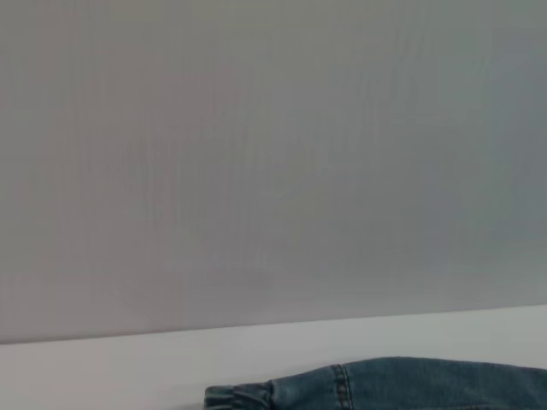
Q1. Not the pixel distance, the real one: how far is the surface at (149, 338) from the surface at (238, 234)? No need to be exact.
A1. 10 centimeters

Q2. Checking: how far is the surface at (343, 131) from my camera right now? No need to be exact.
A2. 34 centimeters

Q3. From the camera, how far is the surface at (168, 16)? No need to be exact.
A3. 28 centimeters

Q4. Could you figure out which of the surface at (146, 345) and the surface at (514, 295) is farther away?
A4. the surface at (514, 295)

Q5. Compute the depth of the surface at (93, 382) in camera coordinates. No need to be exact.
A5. 34 centimeters

